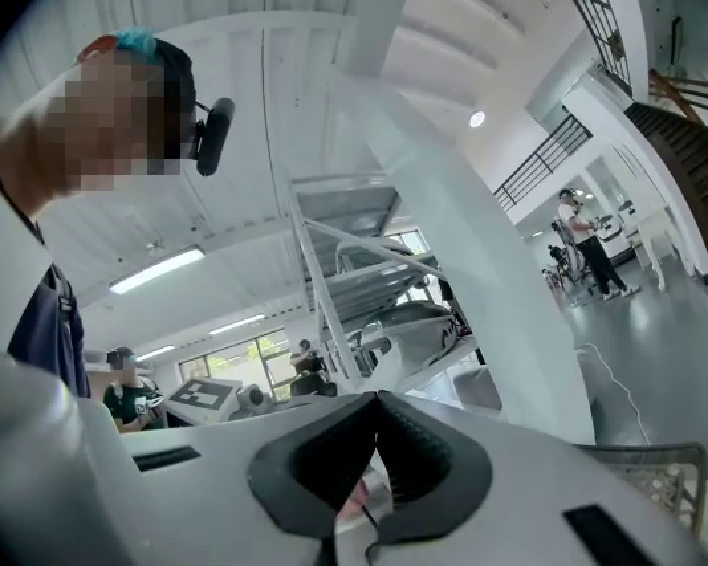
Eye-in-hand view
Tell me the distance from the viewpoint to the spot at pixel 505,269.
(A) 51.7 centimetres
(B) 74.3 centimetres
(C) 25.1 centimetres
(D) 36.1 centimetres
A

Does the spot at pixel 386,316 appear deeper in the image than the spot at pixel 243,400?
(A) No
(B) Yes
B

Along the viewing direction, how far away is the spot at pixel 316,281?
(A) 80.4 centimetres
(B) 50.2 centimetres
B

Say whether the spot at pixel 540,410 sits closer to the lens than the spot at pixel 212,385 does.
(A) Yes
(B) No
B

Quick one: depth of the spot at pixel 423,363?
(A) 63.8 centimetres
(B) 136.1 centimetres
A

